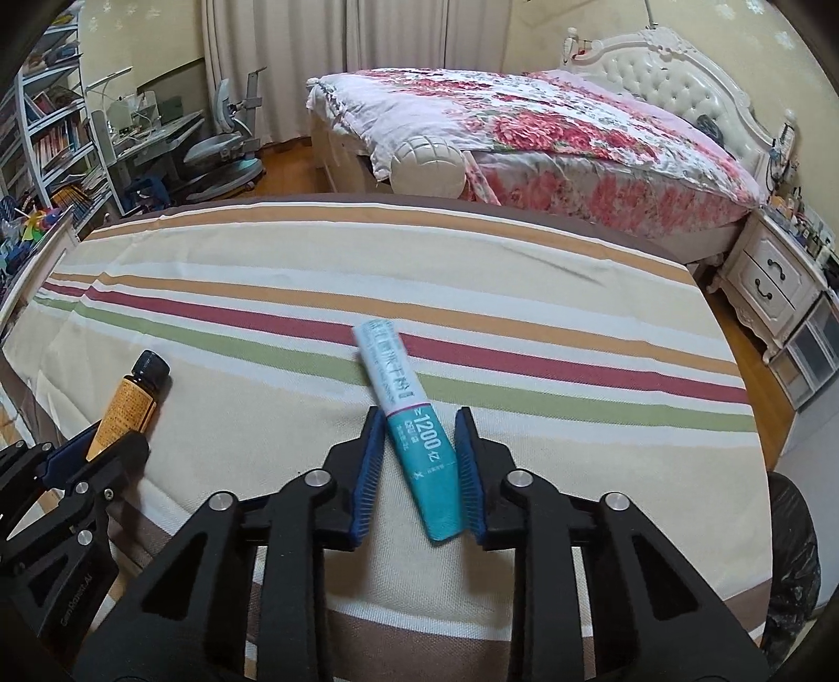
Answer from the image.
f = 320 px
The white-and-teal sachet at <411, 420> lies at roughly 11.6 centimeters from the camera.
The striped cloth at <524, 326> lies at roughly 15.9 centimeters from the camera.
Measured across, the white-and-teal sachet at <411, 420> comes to 1.9 centimeters.
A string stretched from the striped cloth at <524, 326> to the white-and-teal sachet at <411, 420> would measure 7.9 centimeters.
